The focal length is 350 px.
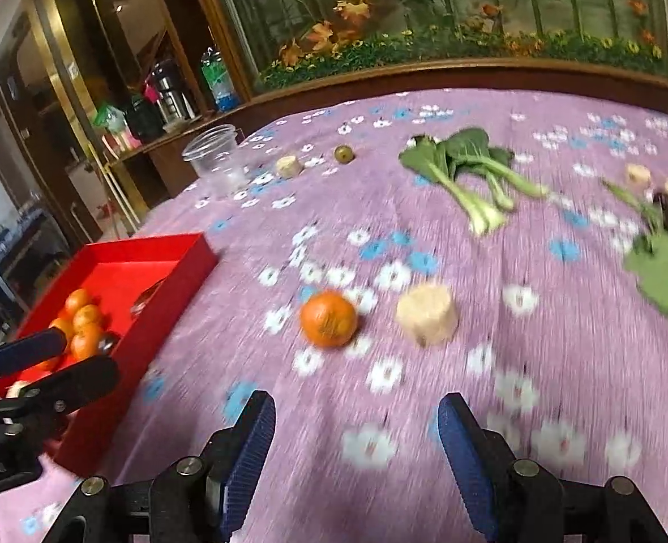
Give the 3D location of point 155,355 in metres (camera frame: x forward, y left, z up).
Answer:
(0.247, 0.144, -0.064)

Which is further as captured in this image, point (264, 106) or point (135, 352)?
point (264, 106)

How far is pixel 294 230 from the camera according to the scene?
321 millimetres

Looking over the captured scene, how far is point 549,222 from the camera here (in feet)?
0.751

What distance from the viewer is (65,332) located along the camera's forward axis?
265 mm

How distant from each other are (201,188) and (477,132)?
0.394 m

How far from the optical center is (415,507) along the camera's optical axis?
0.395 ft

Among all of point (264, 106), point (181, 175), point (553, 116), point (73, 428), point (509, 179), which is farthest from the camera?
point (181, 175)

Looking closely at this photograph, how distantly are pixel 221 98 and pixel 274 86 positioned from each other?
247 mm

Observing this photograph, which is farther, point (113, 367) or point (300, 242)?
point (300, 242)

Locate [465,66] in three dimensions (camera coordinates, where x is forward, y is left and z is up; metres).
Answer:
(0.975, -0.429, 0.712)

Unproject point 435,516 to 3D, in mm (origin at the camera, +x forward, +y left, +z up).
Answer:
(114, -42, -102)

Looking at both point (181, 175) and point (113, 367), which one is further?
point (181, 175)

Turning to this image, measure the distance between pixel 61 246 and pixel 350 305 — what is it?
426.0 centimetres

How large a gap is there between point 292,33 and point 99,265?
1.255 m

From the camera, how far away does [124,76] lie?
65.29 inches

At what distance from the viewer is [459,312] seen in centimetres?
19.4

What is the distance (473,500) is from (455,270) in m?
0.169

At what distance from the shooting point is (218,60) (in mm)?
1256

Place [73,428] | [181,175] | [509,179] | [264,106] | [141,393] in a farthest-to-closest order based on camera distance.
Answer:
[181,175] → [264,106] → [509,179] → [141,393] → [73,428]

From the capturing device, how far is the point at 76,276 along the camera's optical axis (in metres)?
0.369

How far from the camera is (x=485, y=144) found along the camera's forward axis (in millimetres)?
314

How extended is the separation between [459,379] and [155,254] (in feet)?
1.074
